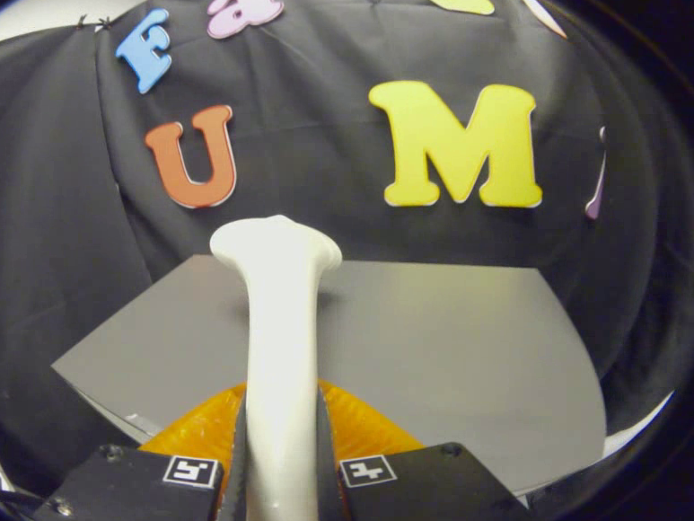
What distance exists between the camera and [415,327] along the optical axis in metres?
0.282

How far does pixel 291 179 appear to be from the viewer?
636 millimetres

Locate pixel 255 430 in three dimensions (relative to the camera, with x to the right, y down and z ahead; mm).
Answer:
(-33, 79, 93)

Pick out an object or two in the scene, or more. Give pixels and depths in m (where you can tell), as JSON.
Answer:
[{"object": "white garment steamer", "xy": [279, 346]}, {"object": "grey table", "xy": [449, 346], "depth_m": 0.252}]

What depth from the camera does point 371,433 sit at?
8.9 cm

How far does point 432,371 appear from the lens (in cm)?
22.5

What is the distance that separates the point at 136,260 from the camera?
73.1cm

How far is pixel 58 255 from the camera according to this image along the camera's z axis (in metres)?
0.460

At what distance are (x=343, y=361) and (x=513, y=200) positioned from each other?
584mm

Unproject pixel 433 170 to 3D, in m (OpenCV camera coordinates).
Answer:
(0.195, -0.222, 0.584)

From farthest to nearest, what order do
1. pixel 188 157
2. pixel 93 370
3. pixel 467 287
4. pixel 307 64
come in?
pixel 188 157
pixel 307 64
pixel 467 287
pixel 93 370

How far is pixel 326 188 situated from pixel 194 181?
1.144 ft

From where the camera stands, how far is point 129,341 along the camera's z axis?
0.246 m

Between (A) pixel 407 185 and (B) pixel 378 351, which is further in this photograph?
(A) pixel 407 185

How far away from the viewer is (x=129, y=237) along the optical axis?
2.295 feet

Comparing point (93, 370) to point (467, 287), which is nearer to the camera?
point (93, 370)

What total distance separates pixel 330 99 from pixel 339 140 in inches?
4.40

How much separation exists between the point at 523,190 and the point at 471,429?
23.92 inches
